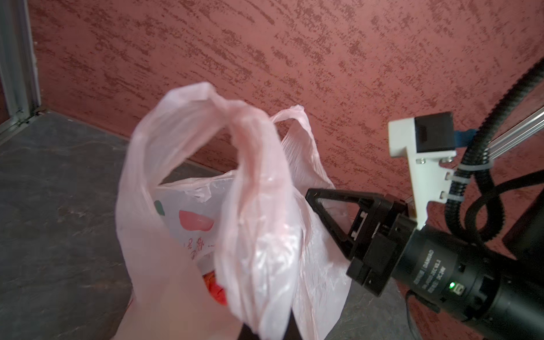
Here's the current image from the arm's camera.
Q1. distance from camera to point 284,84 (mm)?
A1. 452

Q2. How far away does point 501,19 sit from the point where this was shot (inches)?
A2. 16.1

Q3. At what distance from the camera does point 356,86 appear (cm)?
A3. 47.2

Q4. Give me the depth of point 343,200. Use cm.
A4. 20.4

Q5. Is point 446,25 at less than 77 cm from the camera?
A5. Yes

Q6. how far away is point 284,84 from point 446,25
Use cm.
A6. 34.4

